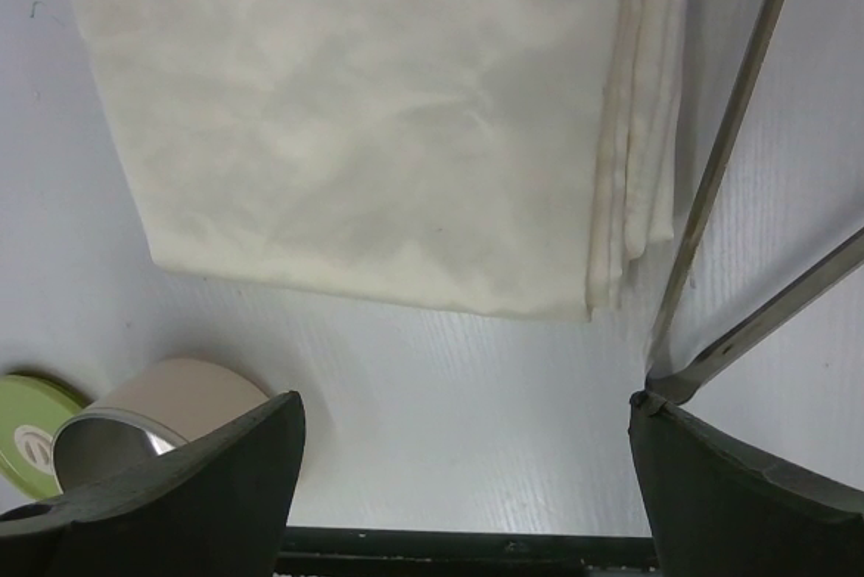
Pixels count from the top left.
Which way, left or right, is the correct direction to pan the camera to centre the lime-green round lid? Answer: Left.
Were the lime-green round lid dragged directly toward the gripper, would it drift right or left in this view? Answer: Right.
